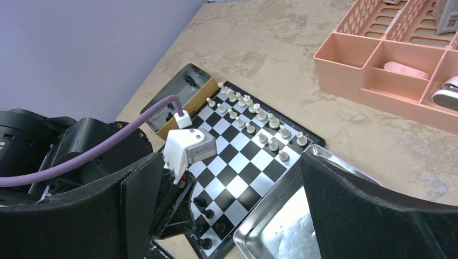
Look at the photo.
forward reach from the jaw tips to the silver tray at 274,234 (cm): 2.1
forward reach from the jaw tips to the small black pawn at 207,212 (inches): 2.5
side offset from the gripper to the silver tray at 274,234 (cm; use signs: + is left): -6.5
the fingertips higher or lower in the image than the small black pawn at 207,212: higher
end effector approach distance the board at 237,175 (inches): 4.9
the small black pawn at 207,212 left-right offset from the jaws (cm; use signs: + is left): 4.3
